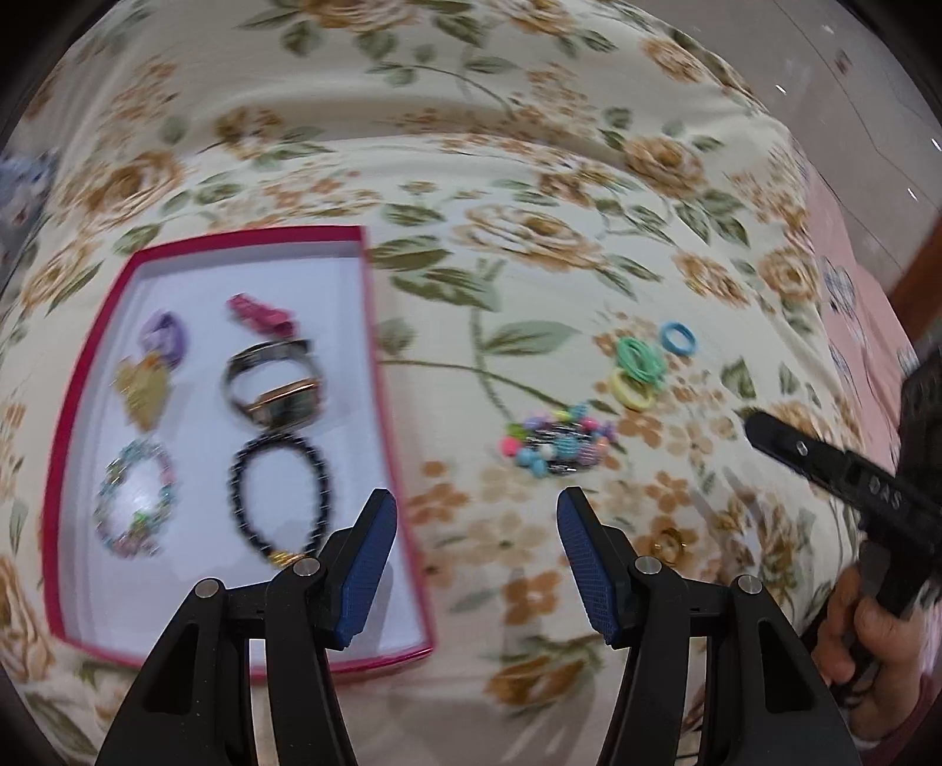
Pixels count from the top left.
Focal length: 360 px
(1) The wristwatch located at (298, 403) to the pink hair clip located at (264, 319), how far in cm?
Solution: 7.4 centimeters
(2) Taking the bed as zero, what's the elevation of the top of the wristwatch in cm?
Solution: 2.8 centimeters
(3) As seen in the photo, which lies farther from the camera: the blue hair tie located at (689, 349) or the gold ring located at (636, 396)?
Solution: the blue hair tie
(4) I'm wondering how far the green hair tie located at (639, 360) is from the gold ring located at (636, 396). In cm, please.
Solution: 3.3 centimeters
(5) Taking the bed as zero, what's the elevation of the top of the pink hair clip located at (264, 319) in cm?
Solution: 2.3 centimeters
